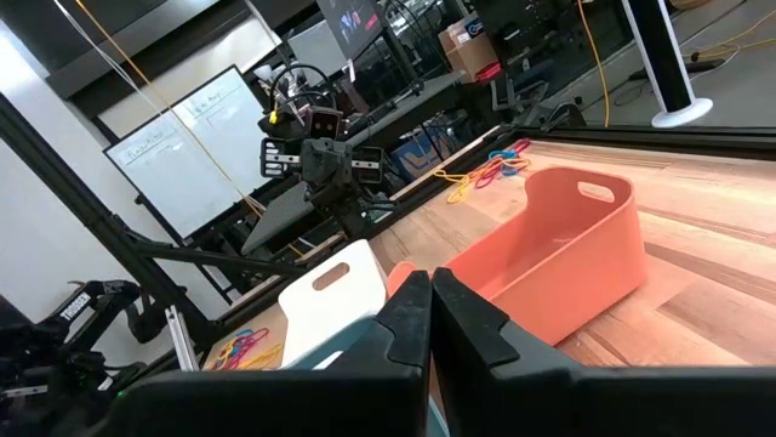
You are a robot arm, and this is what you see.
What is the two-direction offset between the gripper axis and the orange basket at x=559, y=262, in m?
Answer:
right 0.102m; down 0.068m
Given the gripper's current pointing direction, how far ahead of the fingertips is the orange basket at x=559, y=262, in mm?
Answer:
149mm
